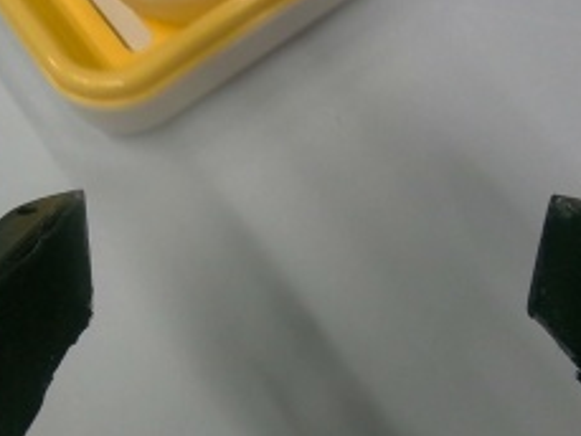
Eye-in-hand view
is pixel (x=295, y=242) further away than 12 inches from cam
Answer:
No
How far does pixel (x=186, y=356) sit from pixel (x=275, y=229), in inches?
Answer:
About 1.9 inches
is pixel (x=503, y=120) further away than 10 inches from cam
Answer:
No
what depth is pixel (x=267, y=269) at
Use inches.
Answer:
About 6.7 inches
For this image, determine the depth of pixel (x=409, y=340). Use inches.
Answer:
About 6.6 inches
I'd like the distance from the camera to pixel (x=186, y=356). Use inches.
Answer:
About 6.4 inches
